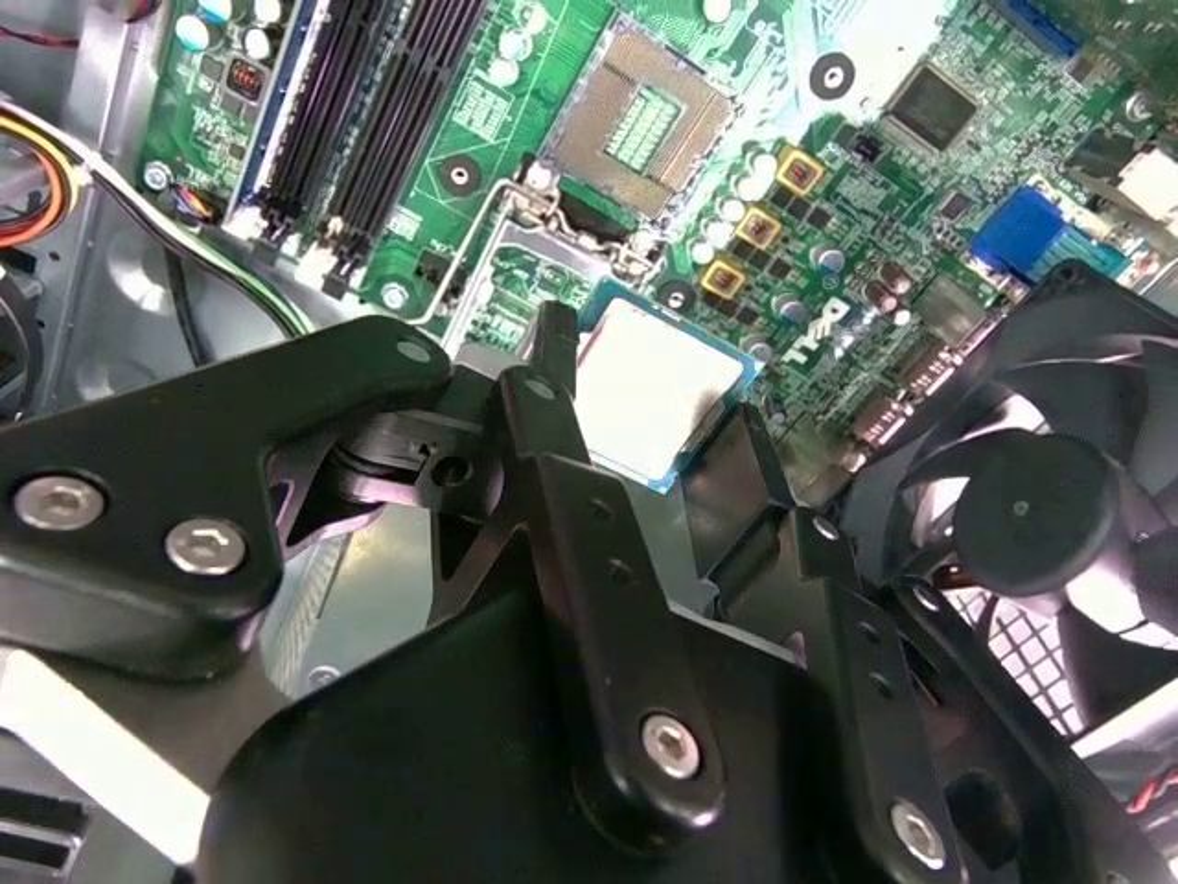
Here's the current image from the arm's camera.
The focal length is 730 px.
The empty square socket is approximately 3.8 cm in width.
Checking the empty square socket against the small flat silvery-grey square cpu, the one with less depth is the small flat silvery-grey square cpu.
